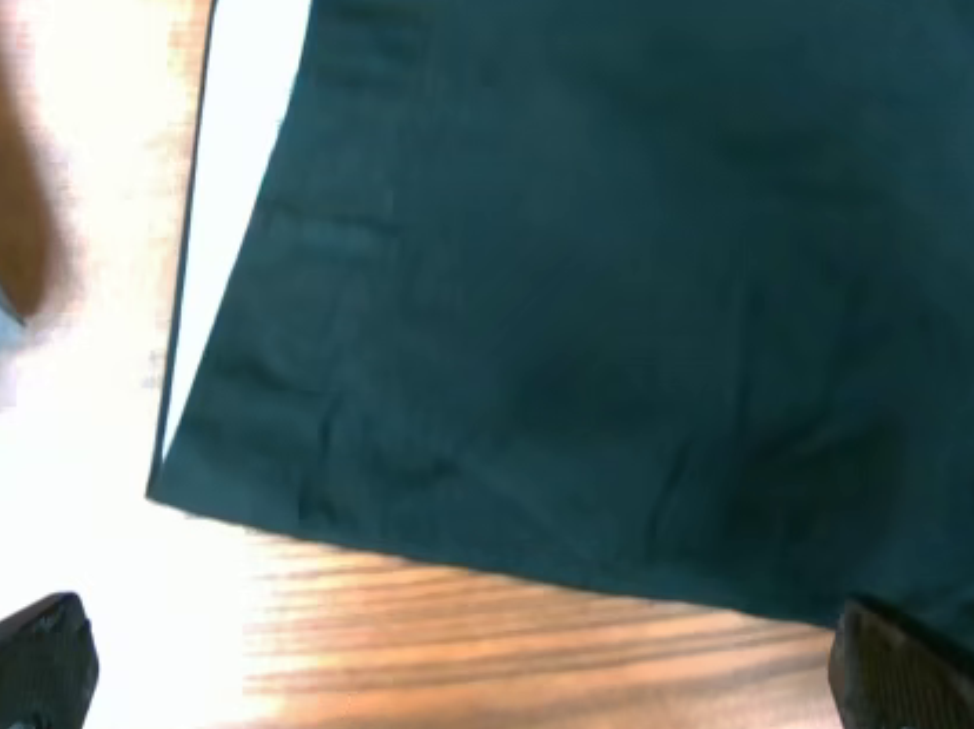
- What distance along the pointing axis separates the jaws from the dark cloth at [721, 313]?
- 20.9 centimetres in the pointing direction.
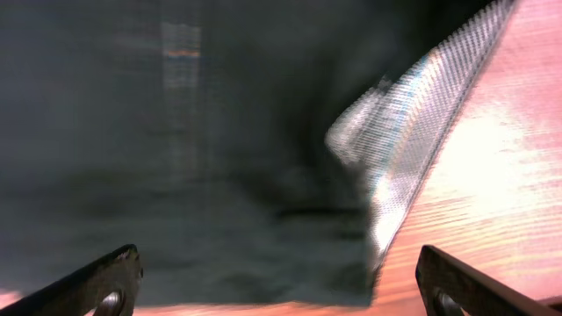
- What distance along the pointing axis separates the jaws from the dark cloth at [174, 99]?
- 7.8 centimetres in the pointing direction.
